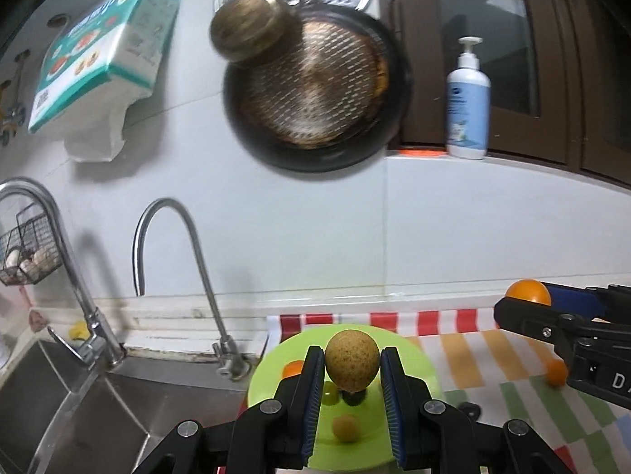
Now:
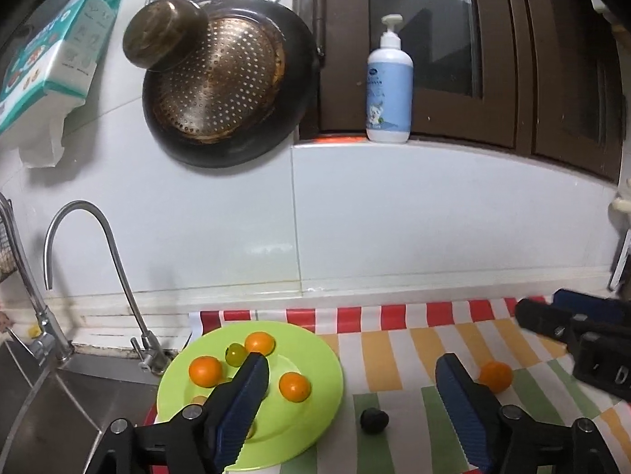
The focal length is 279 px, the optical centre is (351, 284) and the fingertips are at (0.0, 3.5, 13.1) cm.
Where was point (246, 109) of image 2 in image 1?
[349, 117]
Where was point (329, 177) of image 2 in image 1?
[418, 188]
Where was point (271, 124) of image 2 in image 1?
[368, 134]
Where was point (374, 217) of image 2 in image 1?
[455, 228]
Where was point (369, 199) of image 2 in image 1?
[451, 210]
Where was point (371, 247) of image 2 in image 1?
[450, 256]
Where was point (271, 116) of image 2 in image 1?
[373, 127]
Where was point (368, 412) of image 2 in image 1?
[464, 405]
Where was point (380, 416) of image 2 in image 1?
[476, 409]
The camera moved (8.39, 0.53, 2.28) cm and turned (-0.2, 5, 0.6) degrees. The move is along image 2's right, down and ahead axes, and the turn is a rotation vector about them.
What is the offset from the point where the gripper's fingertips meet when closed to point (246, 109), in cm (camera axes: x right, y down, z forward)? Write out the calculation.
Match in image 1: (349, 117)
Lens distortion: too large to triangulate
Depth ≈ 23.7 cm
Right of the camera ≈ -11.2 cm
Down from the camera ≈ -18.5 cm
Offset = (right, down, depth) - fingertips = (-11.2, -18.5, 23.7) - (0.0, 3.5, 13.1) = (-11.2, -22.0, 10.6) cm
Would the fingertips close on that exact spot? no
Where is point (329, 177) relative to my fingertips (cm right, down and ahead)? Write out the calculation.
Match in image 1: (418, 188)
Lens distortion: too large to triangulate
Depth ≈ 32.9 cm
Right of the camera ≈ -2.8 cm
Down from the camera ≈ -13.3 cm
Offset = (right, down, depth) - fingertips = (-2.8, -13.3, 32.9) - (0.0, 3.5, 13.1) = (-2.8, -16.8, 19.8) cm
Would the fingertips close on that exact spot? no
